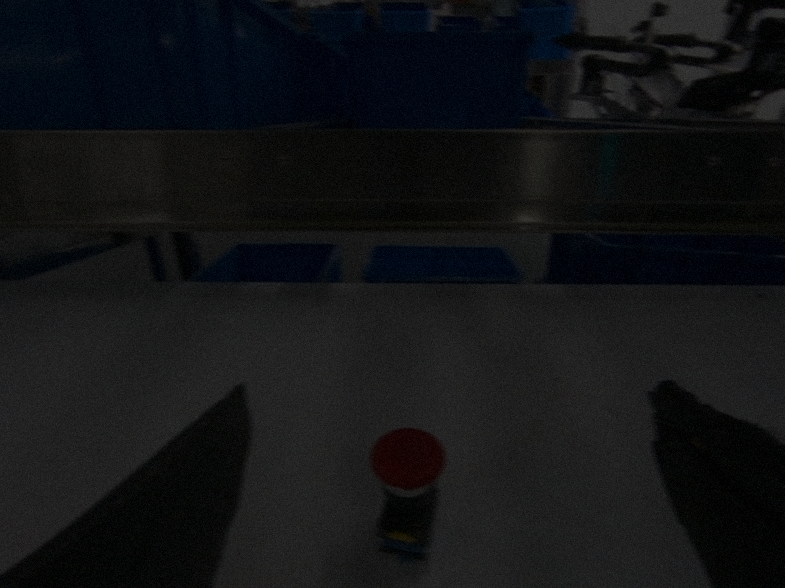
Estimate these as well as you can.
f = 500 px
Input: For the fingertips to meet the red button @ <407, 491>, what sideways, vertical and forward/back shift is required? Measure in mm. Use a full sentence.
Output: The gripper-frame move from the fingertips to the red button @ <407, 491> is 5 mm left, 140 mm down and 93 mm forward.
